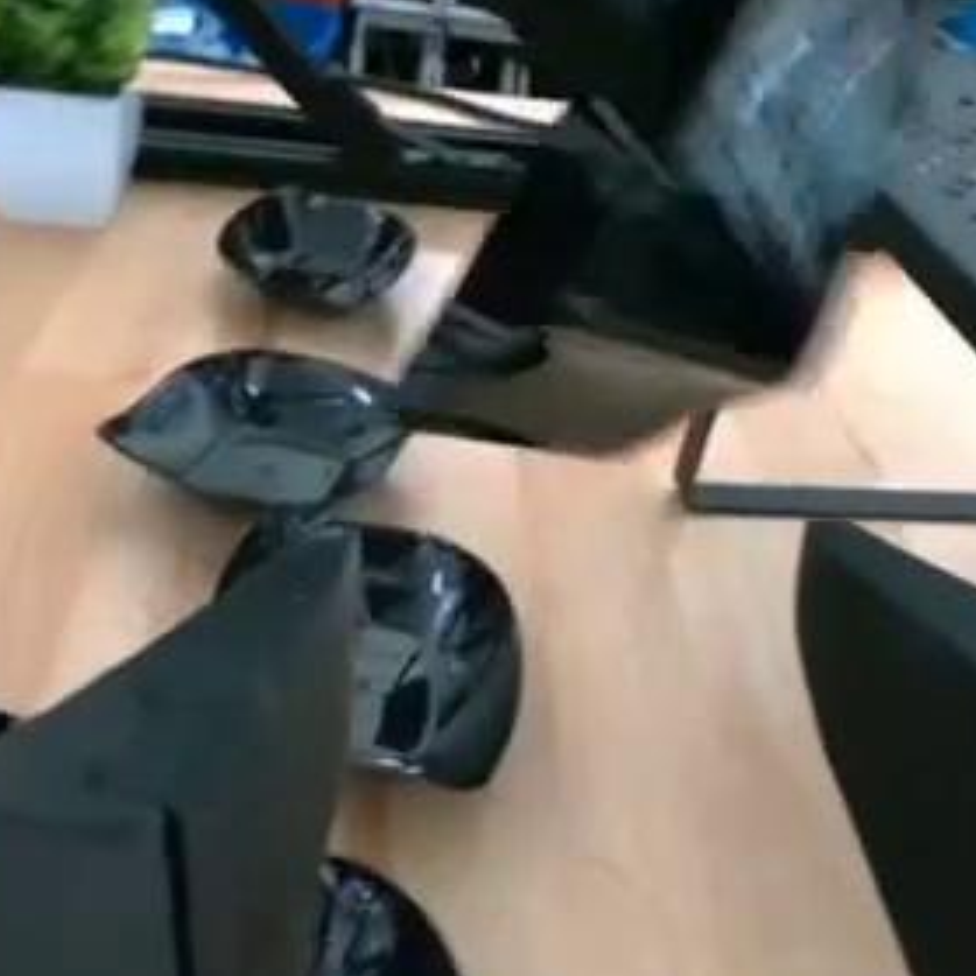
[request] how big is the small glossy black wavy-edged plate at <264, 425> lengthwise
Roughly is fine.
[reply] I'd say 9 centimeters.
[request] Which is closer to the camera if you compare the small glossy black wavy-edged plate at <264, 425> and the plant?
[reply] That would be the small glossy black wavy-edged plate.
